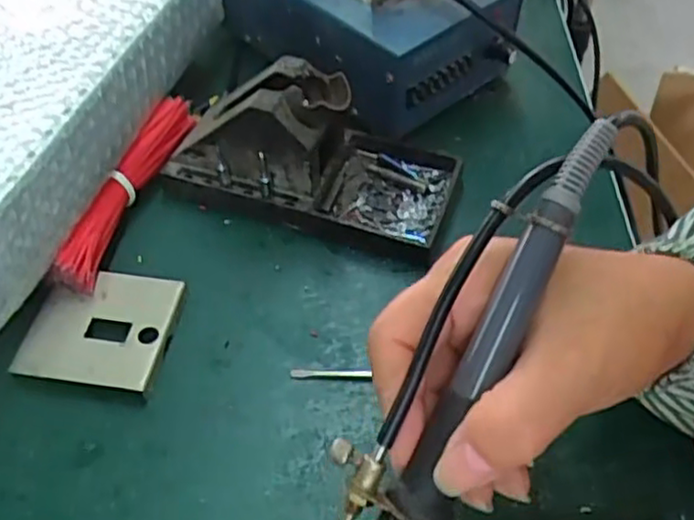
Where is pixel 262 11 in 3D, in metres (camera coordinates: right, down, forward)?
(-0.057, -0.167, 0.466)

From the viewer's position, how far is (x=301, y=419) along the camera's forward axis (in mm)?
317

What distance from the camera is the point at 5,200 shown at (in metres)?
0.305

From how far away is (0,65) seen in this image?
1.255 ft

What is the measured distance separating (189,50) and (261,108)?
110 mm

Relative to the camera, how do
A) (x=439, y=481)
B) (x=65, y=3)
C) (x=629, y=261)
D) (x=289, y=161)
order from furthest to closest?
(x=65, y=3) > (x=289, y=161) > (x=629, y=261) > (x=439, y=481)

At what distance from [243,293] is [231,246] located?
0.110ft

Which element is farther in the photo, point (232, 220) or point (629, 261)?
point (232, 220)

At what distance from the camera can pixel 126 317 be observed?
34.2cm

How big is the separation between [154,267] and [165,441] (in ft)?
0.324

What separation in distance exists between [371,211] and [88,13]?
8.04 inches

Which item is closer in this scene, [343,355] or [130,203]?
[343,355]

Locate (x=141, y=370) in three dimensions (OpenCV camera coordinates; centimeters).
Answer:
(-9.4, 5.1, 31.9)

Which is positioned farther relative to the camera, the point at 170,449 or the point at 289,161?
the point at 289,161

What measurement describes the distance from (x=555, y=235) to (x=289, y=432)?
0.530 ft

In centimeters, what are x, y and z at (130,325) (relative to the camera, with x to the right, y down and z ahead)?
(-10.5, 3.2, 33.8)

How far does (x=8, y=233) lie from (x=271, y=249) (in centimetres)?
13.1

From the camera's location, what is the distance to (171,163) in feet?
1.324

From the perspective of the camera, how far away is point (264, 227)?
0.388 m

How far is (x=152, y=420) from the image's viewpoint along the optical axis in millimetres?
314

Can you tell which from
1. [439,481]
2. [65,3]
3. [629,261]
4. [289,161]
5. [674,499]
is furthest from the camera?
[65,3]

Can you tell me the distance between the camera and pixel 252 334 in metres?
0.346

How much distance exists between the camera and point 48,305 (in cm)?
34.5
